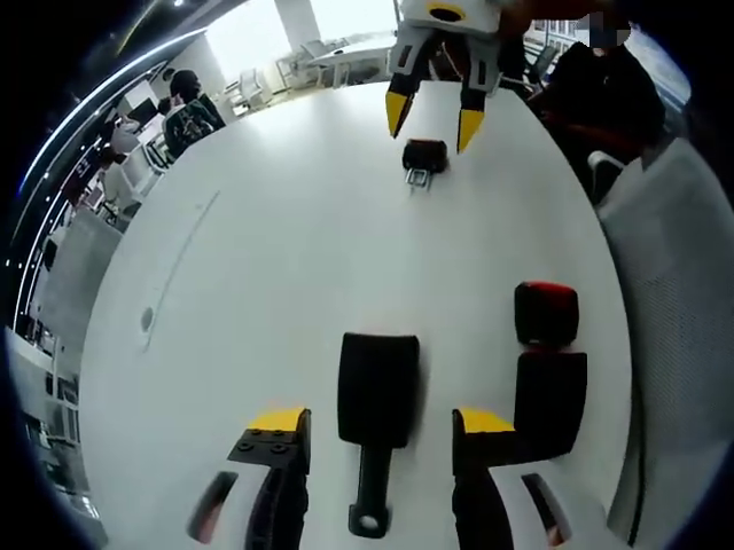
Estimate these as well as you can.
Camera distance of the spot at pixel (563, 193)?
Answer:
Around 0.213 metres.
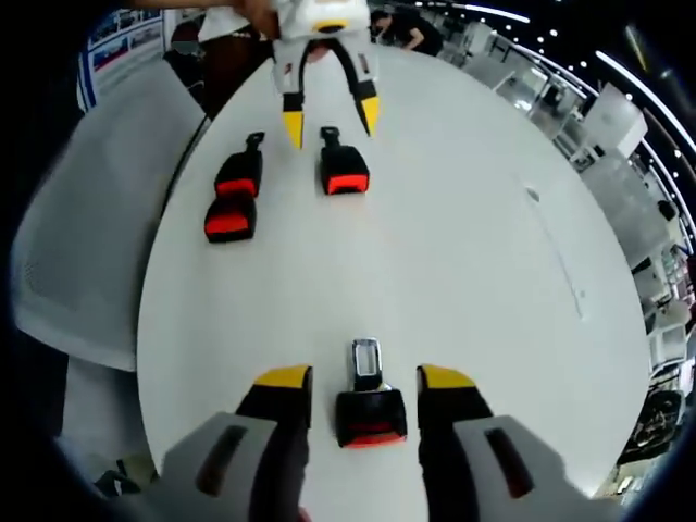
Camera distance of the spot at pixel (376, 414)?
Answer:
Around 0.131 metres.
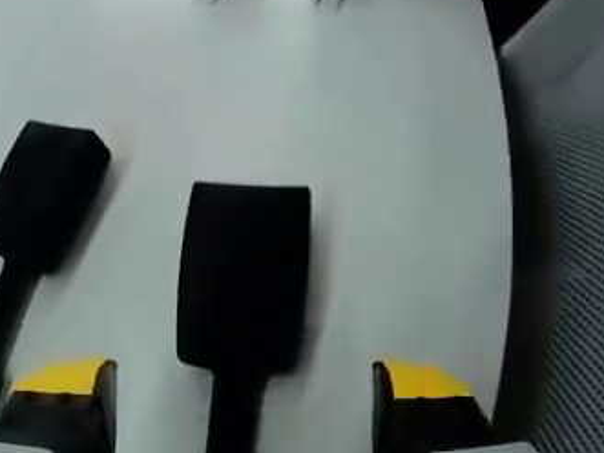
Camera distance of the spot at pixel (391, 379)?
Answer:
Around 0.096 metres.
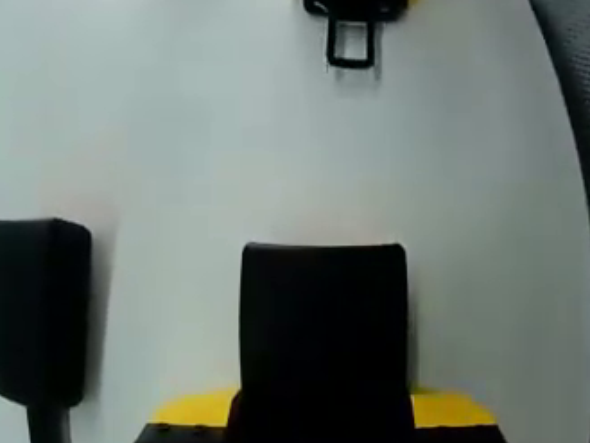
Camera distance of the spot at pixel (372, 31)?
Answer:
Around 0.162 metres.
